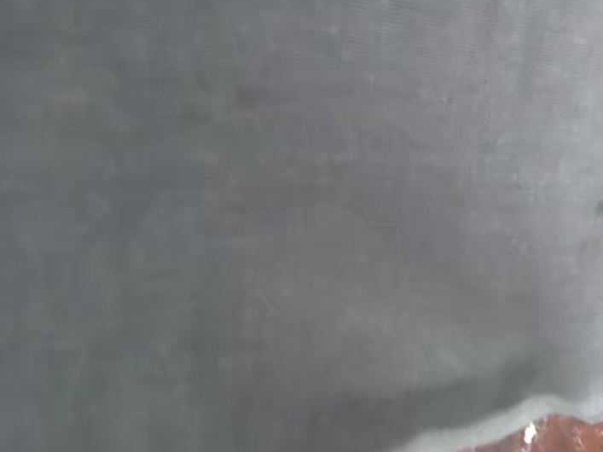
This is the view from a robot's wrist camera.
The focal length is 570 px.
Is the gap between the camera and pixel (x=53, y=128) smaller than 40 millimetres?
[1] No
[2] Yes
1
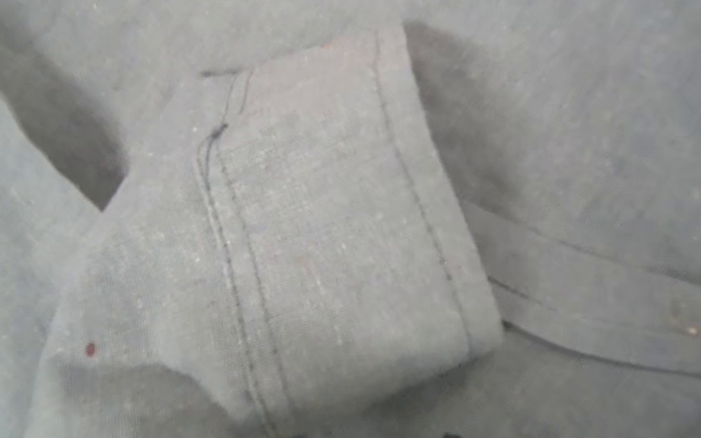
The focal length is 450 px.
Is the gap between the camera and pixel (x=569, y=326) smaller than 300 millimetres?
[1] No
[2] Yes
2
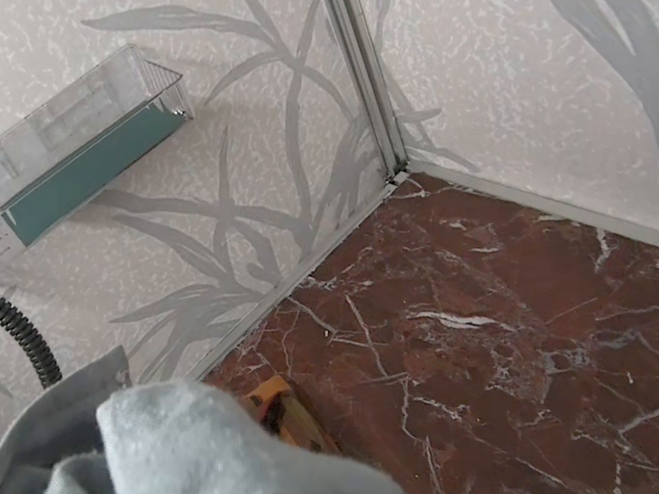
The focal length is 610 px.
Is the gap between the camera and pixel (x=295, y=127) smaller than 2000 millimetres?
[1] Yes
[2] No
1
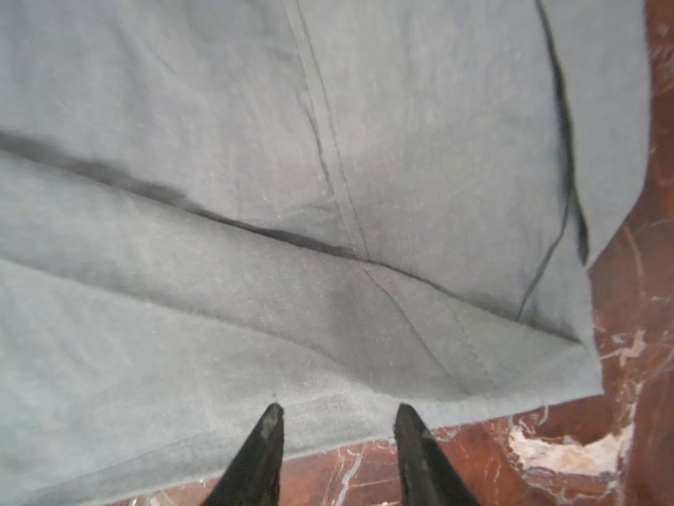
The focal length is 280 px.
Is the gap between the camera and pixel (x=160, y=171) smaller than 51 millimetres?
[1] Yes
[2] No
2
